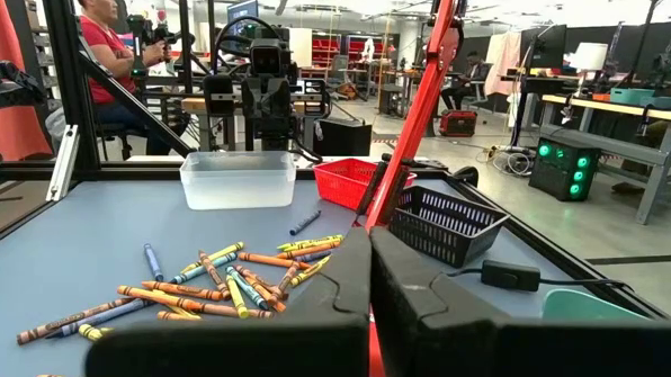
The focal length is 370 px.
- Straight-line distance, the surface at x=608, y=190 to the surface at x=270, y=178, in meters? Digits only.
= 3.83
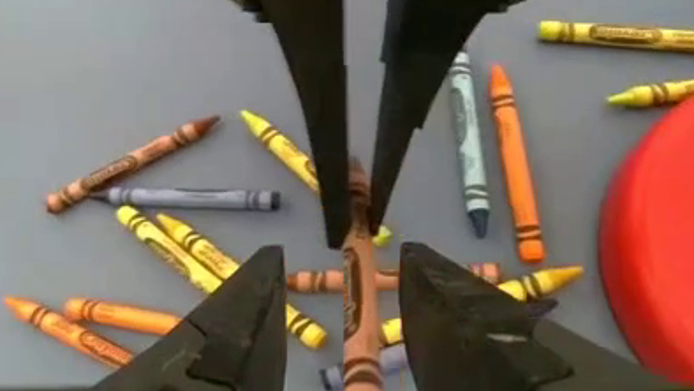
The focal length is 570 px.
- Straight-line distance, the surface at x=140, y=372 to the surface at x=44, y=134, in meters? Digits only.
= 0.26
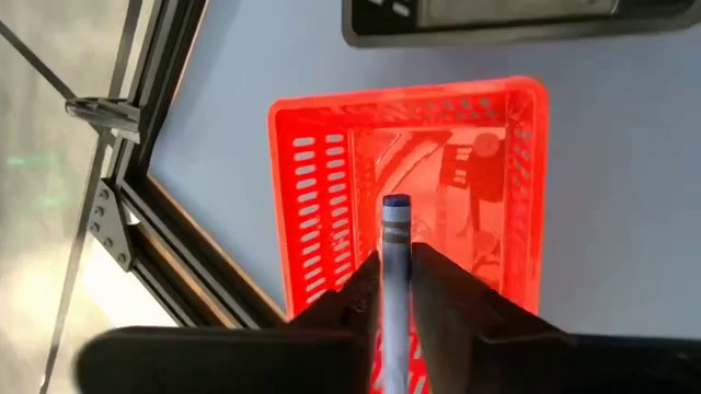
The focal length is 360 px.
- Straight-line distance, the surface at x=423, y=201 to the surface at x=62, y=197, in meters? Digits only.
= 2.44
